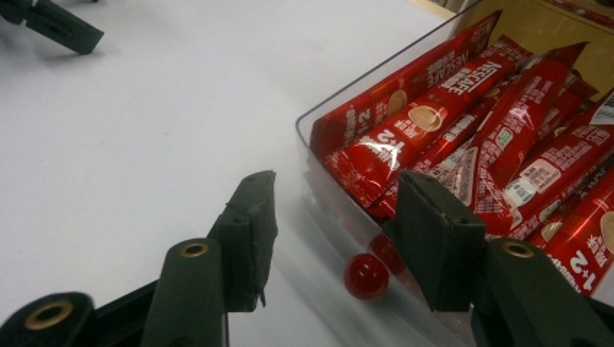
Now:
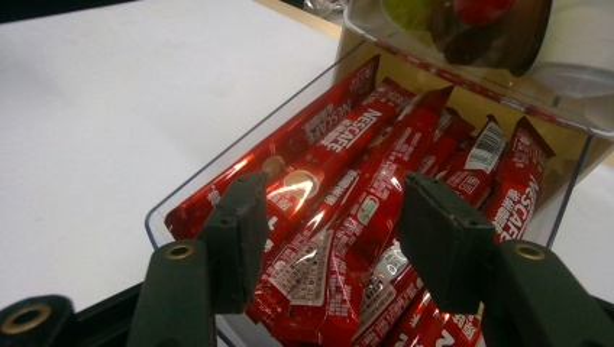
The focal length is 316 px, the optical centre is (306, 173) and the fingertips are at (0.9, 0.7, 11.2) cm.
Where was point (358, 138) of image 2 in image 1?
[479, 85]
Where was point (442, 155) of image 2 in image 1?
[565, 110]
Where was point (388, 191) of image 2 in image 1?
[520, 127]
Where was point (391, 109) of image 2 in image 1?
[510, 63]
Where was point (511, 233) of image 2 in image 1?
out of view
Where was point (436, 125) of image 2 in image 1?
[565, 78]
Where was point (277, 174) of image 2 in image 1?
[400, 107]
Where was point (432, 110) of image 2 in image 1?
[563, 62]
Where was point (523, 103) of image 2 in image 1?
out of view
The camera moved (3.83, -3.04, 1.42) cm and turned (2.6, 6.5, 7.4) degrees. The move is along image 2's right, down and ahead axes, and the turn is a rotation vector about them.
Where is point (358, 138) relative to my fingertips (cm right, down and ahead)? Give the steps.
Match in image 1: (479, 85)
Lens distortion: small
With the camera's turn undone = (479, 85) rotated by (-2.6, -6.5, -7.4) degrees = (422, 86)
Disparity in x = 422 - 358 = 64 px
Pixels from centre = 422 - 306 = 116 px
Depth = (focal length × move right - pixels from centre × move ahead) / disparity = (316 × 3.83 - 116 × 1.42) / 64 = (1210.28 - 164.72) / 64 = 1045.56 / 64 = 16.3 cm
Right of the camera = (x - centre x) × depth / focal length = (358 - 306) × 16.3 / 316 = 2.7 cm
Down from the camera = (y - centre y) × depth / focal length = (138 - 173) × 16.3 / 316 = -1.8 cm
Offset = (right, down, depth) - fingertips = (2.7, -1.8, 16.3) - (0.9, 0.7, 11.2) = (1.8, -2.5, 5.1) cm
Between the fingers? no
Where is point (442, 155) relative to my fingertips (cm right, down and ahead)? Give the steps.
Match in image 1: (565, 110)
Lens distortion: small
With the camera's turn undone = (565, 110) rotated by (-2.6, -6.5, -7.4) degrees = (500, 101)
Disparity in x = 500 - 442 = 58 px
Pixels from centre = 500 - 306 = 194 px
Depth = (focal length × move right - pixels from centre × move ahead) / disparity = (316 × 3.83 - 194 × 1.42) / 58 = (1210.28 - 275.48) / 58 = 934.8 / 58 = 16.1 cm
Right of the camera = (x - centre x) × depth / focal length = (442 - 306) × 16.1 / 316 = 6.9 cm
Down from the camera = (y - centre y) × depth / focal length = (155 - 173) × 16.1 / 316 = -0.9 cm
Offset = (right, down, depth) - fingertips = (6.9, -0.9, 16.1) - (0.9, 0.7, 11.2) = (6.0, -1.6, 4.9) cm
Between the fingers? no
